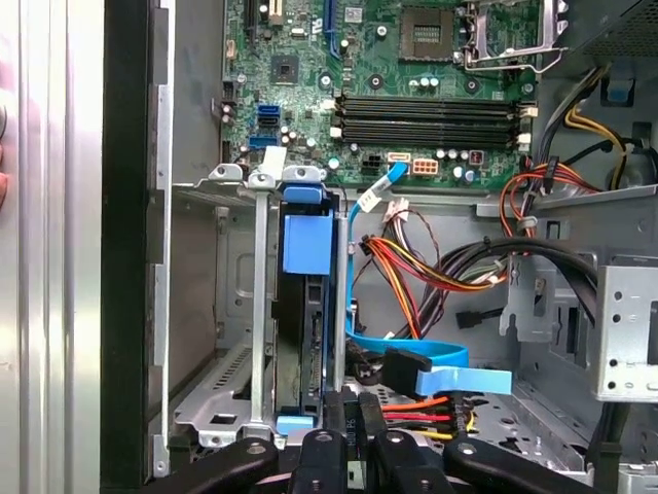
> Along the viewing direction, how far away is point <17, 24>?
Around 33.8 centimetres.
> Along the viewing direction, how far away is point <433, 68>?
Around 31.9 centimetres.
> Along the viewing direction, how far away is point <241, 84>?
Around 32.0 centimetres.
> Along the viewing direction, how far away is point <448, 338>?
Around 34.4 centimetres.
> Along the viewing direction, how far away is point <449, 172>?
Around 32.1 centimetres.
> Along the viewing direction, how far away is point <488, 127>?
Around 31.5 centimetres.
